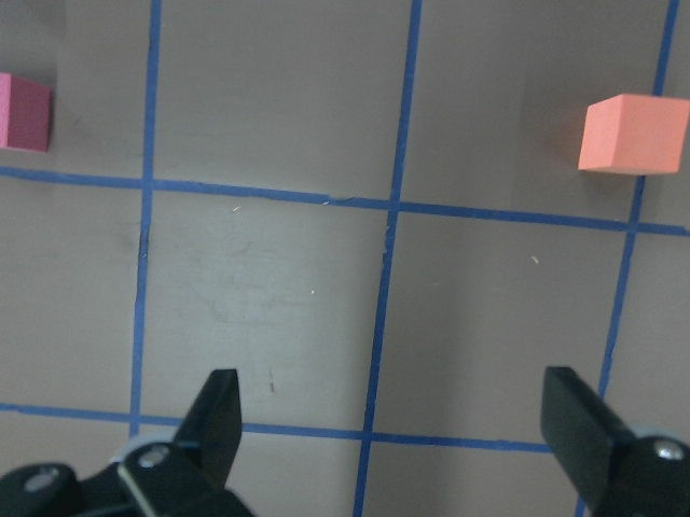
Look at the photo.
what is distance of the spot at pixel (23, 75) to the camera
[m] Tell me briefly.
The depth of the spot at pixel (23, 75) is 0.450 meters.

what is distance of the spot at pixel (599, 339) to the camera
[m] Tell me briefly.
The depth of the spot at pixel (599, 339) is 0.509 meters.

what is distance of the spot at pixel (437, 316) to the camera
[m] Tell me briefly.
The depth of the spot at pixel (437, 316) is 0.497 meters.

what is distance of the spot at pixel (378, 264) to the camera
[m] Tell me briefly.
The depth of the spot at pixel (378, 264) is 0.487 meters.

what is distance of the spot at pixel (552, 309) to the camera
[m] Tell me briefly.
The depth of the spot at pixel (552, 309) is 0.506 meters.

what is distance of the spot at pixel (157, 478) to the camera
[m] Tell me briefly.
The depth of the spot at pixel (157, 478) is 0.089 meters.

